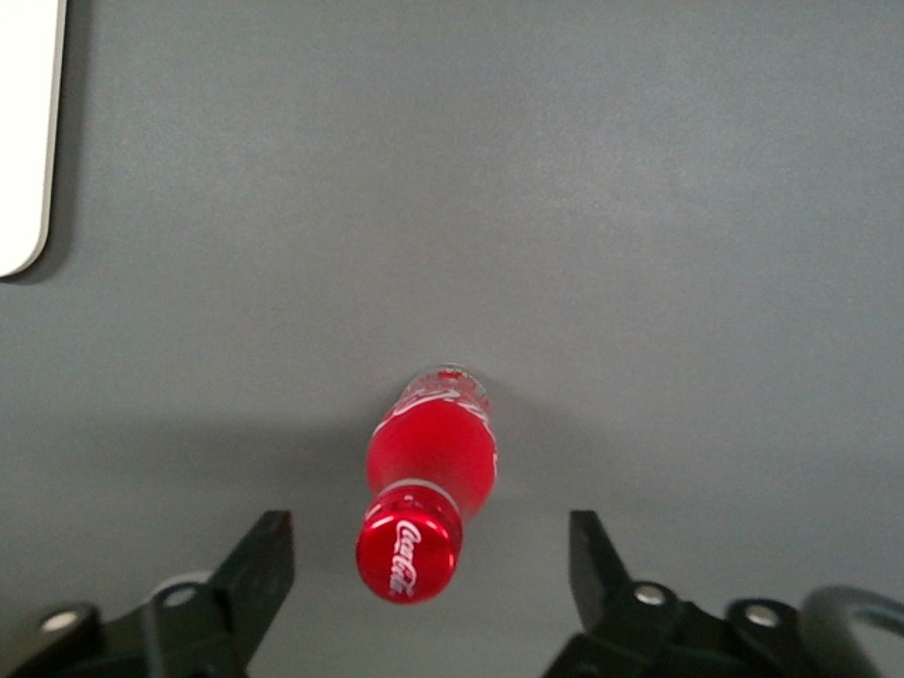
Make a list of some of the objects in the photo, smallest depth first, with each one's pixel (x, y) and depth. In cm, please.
1. red Coca-Cola bottle: [431, 461], 17.3 cm
2. white rectangular object: [31, 31], 30.6 cm

